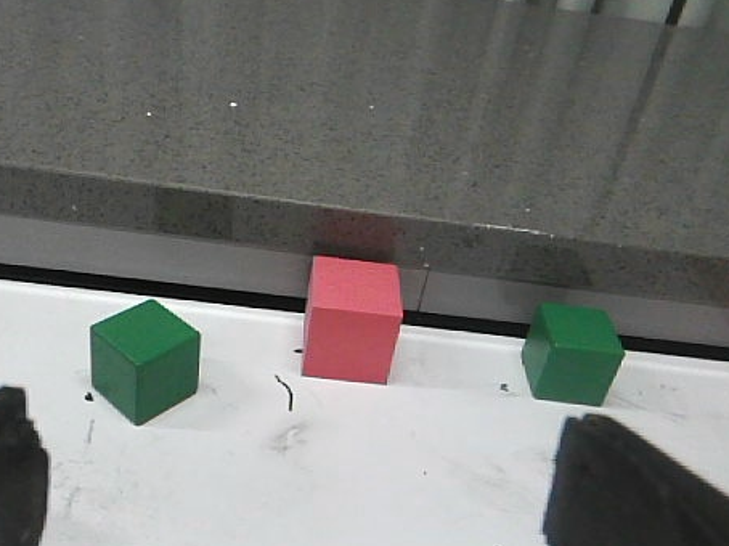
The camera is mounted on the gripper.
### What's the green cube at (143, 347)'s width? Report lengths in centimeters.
7.6

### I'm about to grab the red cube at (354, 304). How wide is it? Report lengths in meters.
0.062

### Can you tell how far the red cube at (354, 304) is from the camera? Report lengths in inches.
20.0

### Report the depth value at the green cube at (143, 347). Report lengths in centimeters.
46.4

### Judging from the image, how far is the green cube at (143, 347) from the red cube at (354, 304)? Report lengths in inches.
5.3

